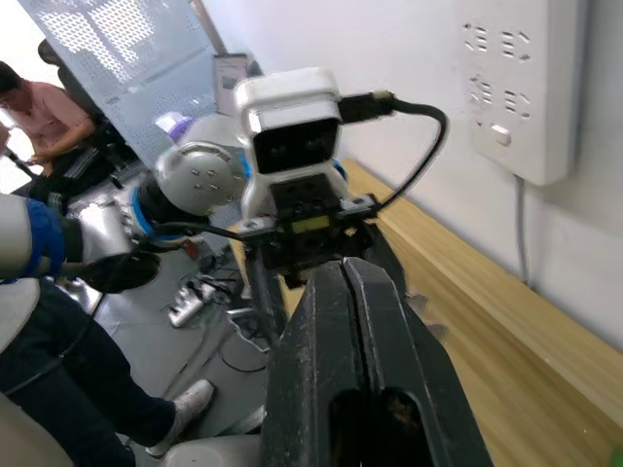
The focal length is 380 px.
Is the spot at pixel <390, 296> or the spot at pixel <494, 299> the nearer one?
the spot at pixel <390, 296>
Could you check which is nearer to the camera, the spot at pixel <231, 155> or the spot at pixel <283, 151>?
the spot at pixel <283, 151>
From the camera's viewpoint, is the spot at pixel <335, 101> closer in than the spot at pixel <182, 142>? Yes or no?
yes
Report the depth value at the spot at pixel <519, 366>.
38.7 cm
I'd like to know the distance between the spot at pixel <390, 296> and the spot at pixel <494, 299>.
43.2 cm
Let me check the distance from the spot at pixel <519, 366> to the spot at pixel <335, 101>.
34.9 cm
